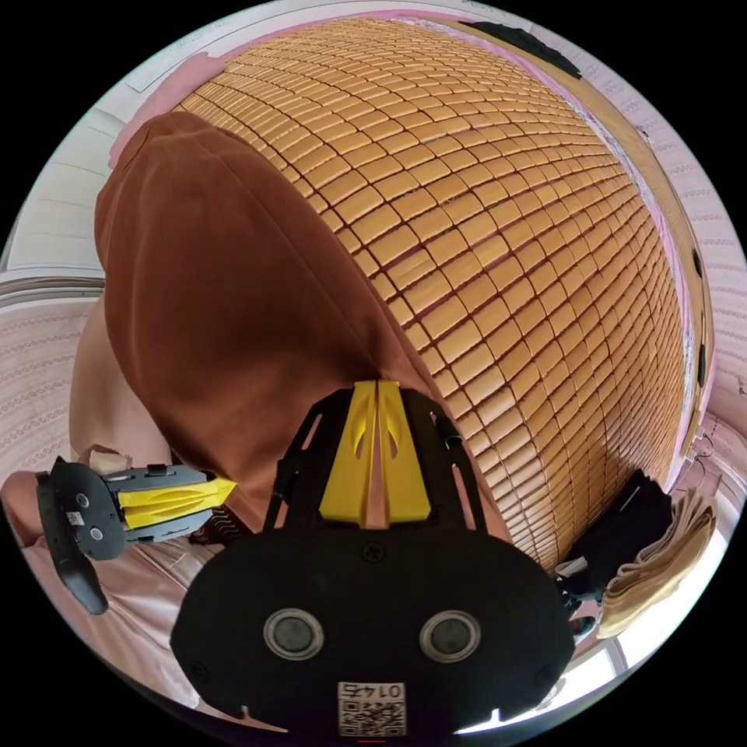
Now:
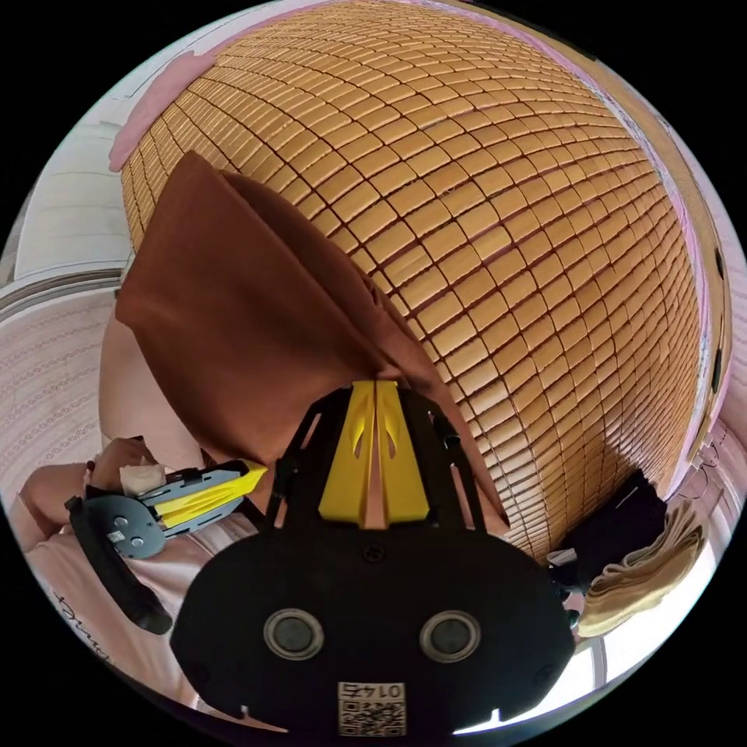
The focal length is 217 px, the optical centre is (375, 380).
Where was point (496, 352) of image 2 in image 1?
[501, 358]
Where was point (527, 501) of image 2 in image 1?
[536, 514]
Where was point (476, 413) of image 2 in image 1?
[484, 423]
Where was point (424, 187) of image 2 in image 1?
[426, 195]
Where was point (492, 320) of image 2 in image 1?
[495, 325]
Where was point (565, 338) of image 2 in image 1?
[563, 343]
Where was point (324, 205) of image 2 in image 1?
[327, 206]
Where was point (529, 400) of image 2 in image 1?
[535, 407]
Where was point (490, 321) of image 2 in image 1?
[494, 326]
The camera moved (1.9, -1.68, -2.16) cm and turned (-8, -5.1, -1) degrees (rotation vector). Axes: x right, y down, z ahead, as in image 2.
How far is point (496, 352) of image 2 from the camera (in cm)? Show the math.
In image 1: (501, 358)
Lens distortion: too large to triangulate
Depth by eye ≈ 19.6 cm
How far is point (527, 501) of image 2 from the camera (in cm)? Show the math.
In image 1: (536, 514)
Lens distortion: too large to triangulate
Depth by eye ≈ 25.1 cm
